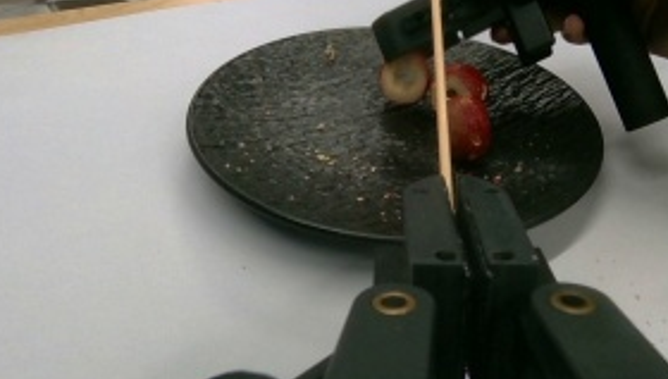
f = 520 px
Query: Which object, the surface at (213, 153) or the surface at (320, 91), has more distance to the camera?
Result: the surface at (320, 91)
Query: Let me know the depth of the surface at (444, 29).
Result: 25.6 centimeters
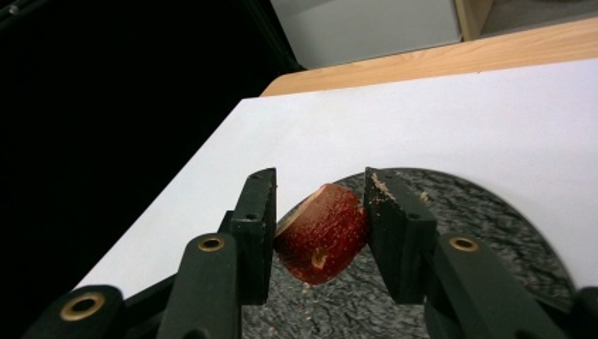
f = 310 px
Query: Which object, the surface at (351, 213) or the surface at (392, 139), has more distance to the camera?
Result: the surface at (392, 139)
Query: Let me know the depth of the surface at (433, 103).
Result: 30.7 centimeters
